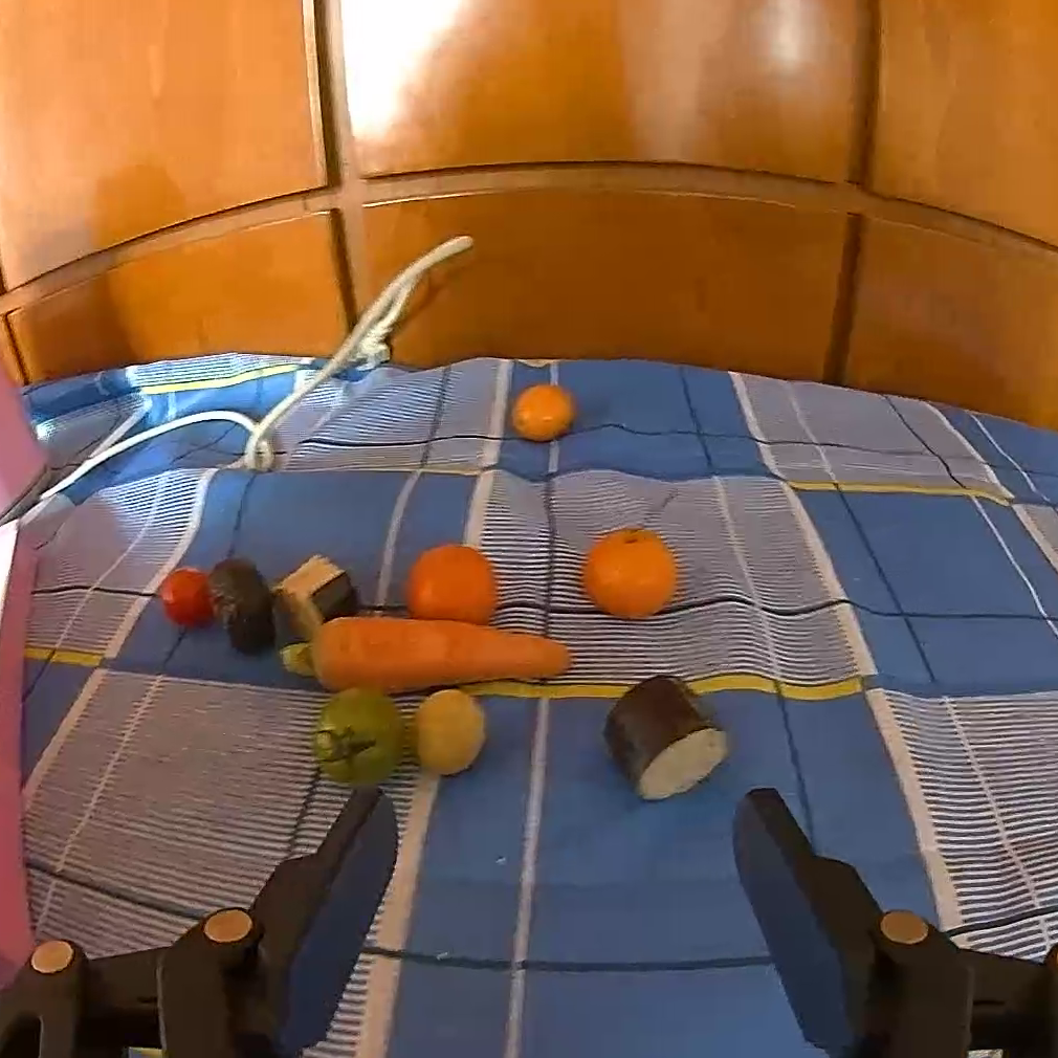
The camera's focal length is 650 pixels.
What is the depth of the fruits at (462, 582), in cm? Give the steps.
Physical span ~ 3.6 cm
Endpoints: (408, 578), (495, 586)
Apparent span = sqrt((495 - 408)**2 + (586 - 578)**2) = 87 px
Distance = focal length * physical span / apparent span = 650 * 3.6 / 87 = 26.9 cm
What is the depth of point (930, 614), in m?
0.269
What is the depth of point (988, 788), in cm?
19.8
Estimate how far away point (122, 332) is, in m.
0.428
